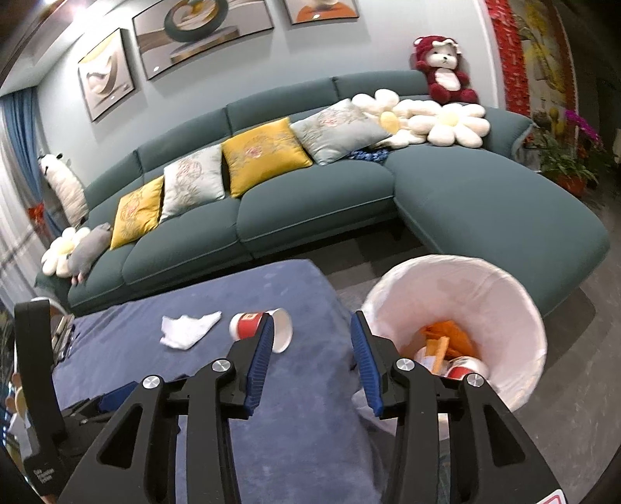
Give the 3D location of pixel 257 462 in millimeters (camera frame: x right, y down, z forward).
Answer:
(-72, 269, 230)

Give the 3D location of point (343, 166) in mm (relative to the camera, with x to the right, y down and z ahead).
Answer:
(144, -439, 1053)

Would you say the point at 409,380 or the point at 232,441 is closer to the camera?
the point at 409,380

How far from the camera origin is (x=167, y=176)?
1212 mm

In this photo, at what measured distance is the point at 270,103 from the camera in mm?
1258

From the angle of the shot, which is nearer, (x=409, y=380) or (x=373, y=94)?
(x=409, y=380)

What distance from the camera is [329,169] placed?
3.436 feet

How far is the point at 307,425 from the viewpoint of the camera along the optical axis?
10.47 inches

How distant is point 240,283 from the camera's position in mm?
538

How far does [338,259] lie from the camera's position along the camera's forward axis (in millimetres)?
1206

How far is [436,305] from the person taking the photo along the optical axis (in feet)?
1.224

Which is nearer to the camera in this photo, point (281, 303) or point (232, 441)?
point (232, 441)

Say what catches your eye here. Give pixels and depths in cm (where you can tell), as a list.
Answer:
- bin (458, 278): 33.0 cm
- red plush bear (443, 69)
- cup (248, 325): 35.9 cm
- tissue (188, 329): 44.0 cm

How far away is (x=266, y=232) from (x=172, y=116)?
1.228m

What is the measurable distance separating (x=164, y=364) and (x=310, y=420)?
0.323m

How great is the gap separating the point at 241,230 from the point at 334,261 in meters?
0.482

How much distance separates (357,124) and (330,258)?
28.20 inches

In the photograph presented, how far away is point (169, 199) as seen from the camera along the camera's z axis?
3.807ft
